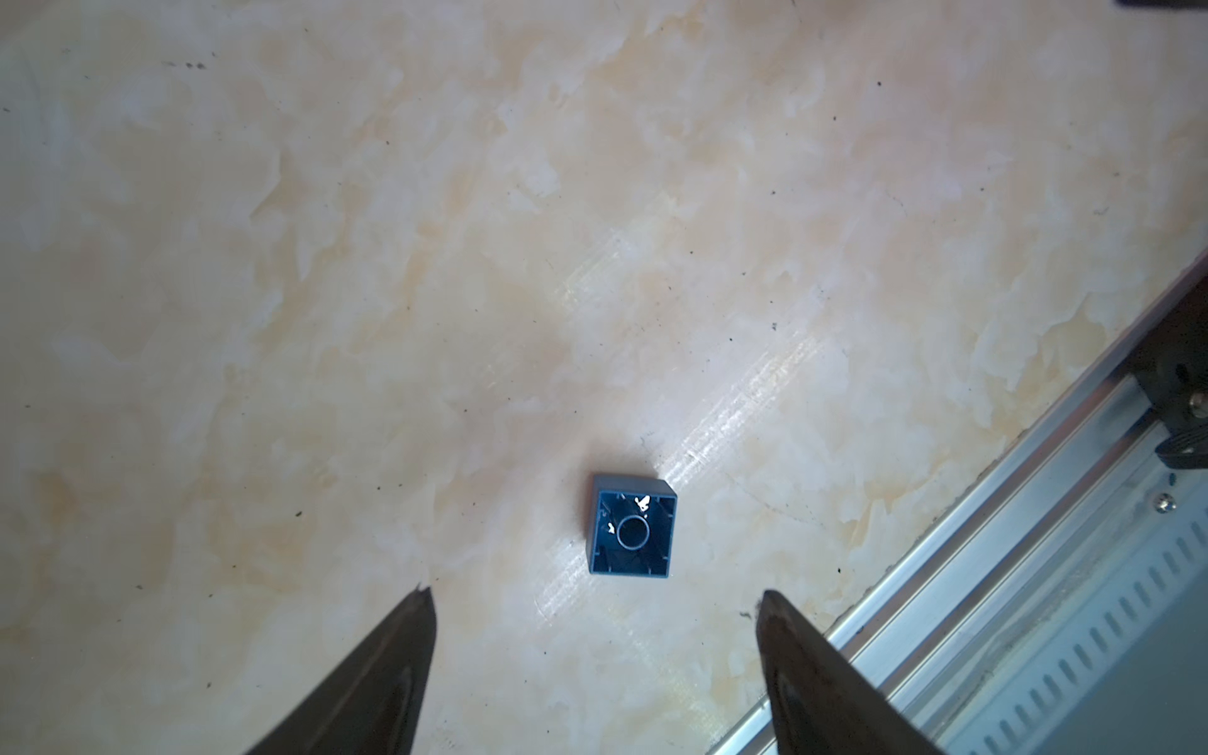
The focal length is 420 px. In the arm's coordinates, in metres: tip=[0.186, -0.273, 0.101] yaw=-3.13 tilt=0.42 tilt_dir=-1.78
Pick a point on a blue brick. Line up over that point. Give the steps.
Blue brick: at (631, 535)
Going straight down, the gripper lands at: (571, 481)
Error right in the image: about 0.023 m
Error up in the image: about -0.015 m
Image right, in the arm's axes = (cos(yaw), sin(yaw)) = (cos(-3.13), sin(-3.13)) = (-1.000, -0.012)
Image up, in the arm's axes = (-sin(yaw), cos(yaw)) = (0.012, -1.000)
Move = error right * image right + error up * image up = 0.023 * (-1.000, -0.012) + (-0.015) * (0.012, -1.000) = (-0.023, 0.015) m
Target = tip + move = (0.186, -0.273) + (-0.023, 0.015) = (0.163, -0.258) m
Distance to move = sqrt((-0.023)^2 + 0.015^2) = 0.027 m
Lined up before moving (within 0.02 m)? 0.027 >= 0.02, so no
